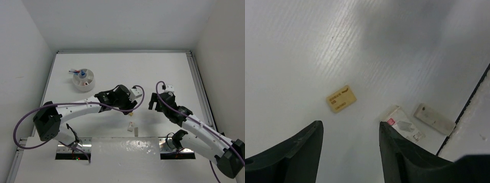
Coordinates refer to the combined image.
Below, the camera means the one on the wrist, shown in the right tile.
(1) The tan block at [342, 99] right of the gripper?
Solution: no
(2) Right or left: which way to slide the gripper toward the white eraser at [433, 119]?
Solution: right
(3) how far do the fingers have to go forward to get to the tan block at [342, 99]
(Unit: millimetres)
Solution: 75 mm
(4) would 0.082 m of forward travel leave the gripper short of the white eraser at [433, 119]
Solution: no
